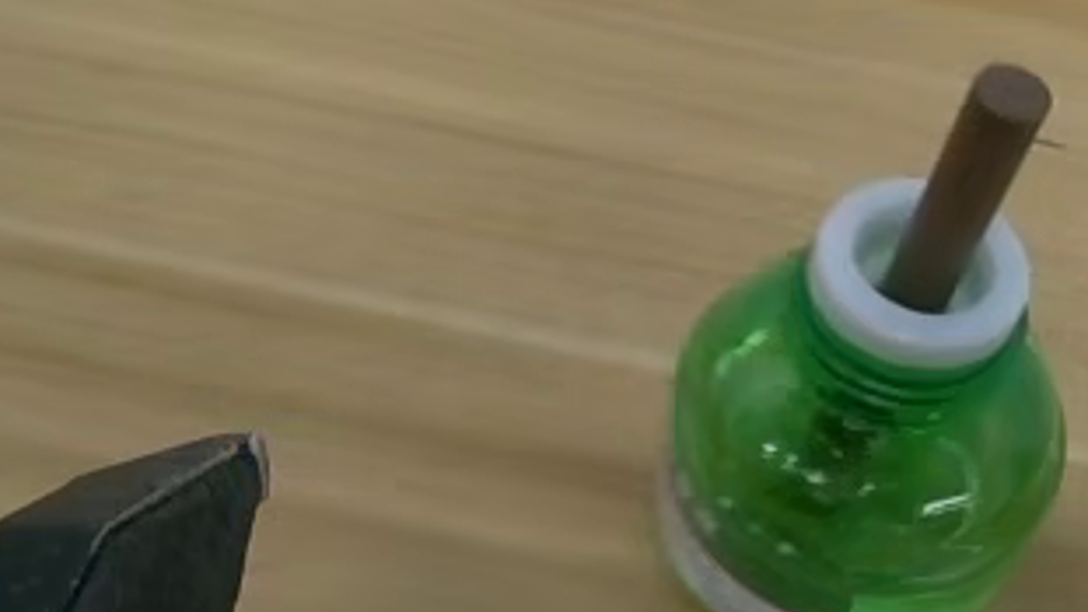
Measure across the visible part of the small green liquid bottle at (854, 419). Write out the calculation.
True size: about 4.0 cm
Edges: (690, 338), (1044, 514)
Size in the image = sqrt((1044 - 690)^2 + (514 - 338)^2) = 395 px
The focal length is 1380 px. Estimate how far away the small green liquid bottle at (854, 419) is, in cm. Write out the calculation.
Distance from the camera = focal length * true size / size in the image = 1380 * 4.0 / 395 = 14.0 cm
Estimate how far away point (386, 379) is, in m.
0.18
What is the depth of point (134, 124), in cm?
20.0
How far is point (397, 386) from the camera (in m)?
0.18
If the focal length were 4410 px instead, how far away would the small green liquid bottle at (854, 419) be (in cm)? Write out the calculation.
Distance from the camera = focal length * true size / size in the image = 4410 * 4.0 / 395 = 44.7 cm
